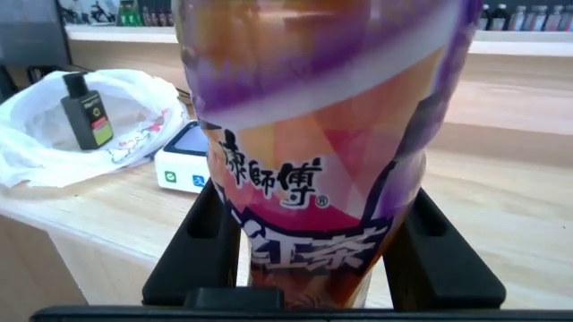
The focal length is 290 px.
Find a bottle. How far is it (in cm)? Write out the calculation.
Position in the image: (82, 104)
Edge pixels: (67, 117), (102, 102)
Apparent size = √((102 − 67)² + (117 − 102)²) = 38 px
Physical size ≈ 6.6 cm
Depth = focal length × physical size / apparent size = 290 × 6.6 / 38 = 50.4 cm
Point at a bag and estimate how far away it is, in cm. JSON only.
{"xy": [45, 160], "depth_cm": 46.3}
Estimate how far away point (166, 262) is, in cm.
7.3
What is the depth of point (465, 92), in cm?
55.4
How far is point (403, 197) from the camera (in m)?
0.074
